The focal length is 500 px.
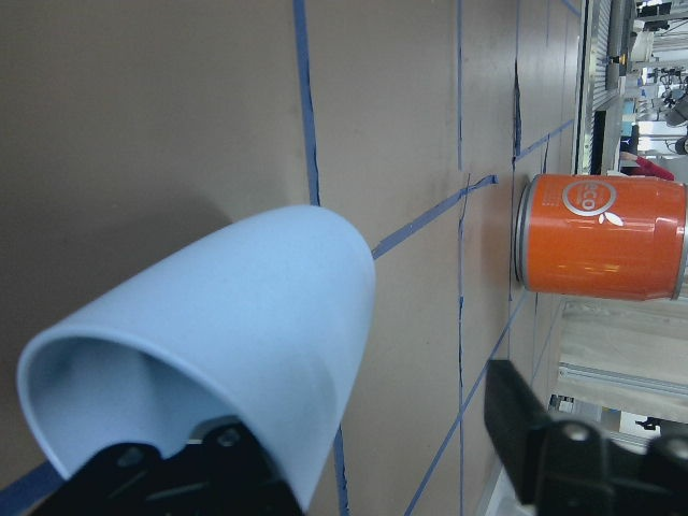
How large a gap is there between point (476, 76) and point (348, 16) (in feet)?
0.802

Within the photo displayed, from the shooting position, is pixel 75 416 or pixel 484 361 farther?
pixel 484 361

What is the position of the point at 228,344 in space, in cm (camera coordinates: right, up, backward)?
(-2.9, -2.1, -11.8)

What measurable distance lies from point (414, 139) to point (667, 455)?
0.951ft

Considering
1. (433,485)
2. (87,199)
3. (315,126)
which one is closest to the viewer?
(87,199)

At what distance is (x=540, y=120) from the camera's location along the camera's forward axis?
0.790m

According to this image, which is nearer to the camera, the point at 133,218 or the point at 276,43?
the point at 133,218

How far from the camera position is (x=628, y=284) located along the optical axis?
26.10 inches

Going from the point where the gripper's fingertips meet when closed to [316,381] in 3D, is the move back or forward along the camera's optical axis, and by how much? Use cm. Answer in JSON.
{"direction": "back", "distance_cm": 2.2}

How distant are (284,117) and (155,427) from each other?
139mm

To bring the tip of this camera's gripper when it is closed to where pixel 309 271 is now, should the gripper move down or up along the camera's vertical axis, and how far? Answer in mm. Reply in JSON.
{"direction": "up", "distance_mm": 34}

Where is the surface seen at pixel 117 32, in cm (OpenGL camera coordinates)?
(-7.1, 6.8, -15.2)

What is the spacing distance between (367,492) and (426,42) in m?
0.324

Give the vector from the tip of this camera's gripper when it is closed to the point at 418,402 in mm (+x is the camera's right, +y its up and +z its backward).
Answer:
(45, -87, -274)

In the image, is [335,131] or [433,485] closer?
[335,131]

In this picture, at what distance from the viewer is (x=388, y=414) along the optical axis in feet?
1.233

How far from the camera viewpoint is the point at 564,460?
95mm

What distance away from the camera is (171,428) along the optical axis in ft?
0.518

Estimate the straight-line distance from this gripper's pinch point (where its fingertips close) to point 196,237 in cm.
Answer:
8.9

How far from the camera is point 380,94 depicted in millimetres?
306

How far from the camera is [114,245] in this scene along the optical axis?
0.524 ft

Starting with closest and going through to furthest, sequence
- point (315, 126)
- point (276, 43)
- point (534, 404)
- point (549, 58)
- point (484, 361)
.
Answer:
point (534, 404)
point (276, 43)
point (315, 126)
point (484, 361)
point (549, 58)

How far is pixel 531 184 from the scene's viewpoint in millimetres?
715

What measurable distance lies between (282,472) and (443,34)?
35.8 centimetres

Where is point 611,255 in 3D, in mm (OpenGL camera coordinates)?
(336, 1, -653)

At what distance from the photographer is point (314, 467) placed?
0.132 m

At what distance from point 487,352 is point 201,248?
55.8cm
